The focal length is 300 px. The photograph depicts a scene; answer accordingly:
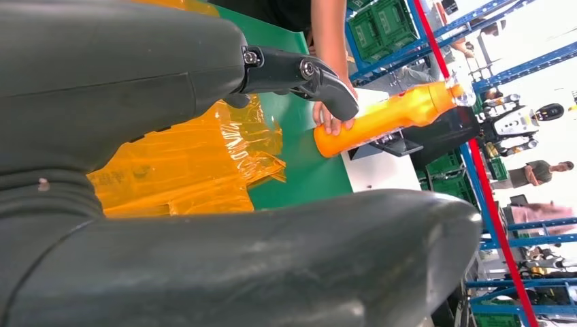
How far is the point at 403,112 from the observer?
53.9 cm

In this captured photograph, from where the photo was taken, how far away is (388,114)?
556mm

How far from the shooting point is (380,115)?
566mm
